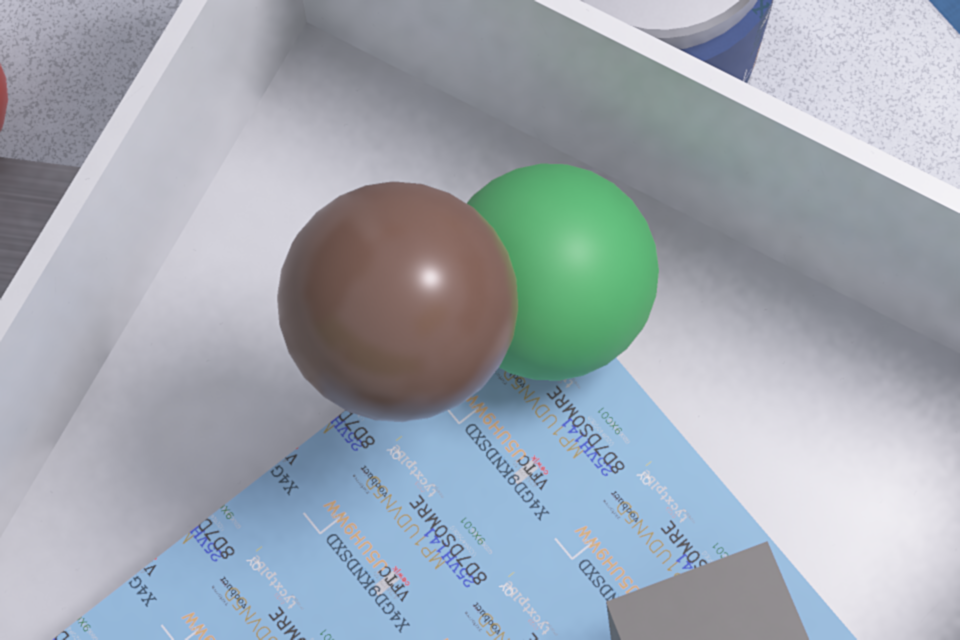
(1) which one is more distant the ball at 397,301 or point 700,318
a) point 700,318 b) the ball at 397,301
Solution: a
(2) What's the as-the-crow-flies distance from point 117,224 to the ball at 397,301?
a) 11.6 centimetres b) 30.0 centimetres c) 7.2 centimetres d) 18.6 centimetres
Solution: a
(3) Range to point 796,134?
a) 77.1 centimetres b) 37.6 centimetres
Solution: a
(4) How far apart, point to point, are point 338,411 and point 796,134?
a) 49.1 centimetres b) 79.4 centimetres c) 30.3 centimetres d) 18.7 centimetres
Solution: d
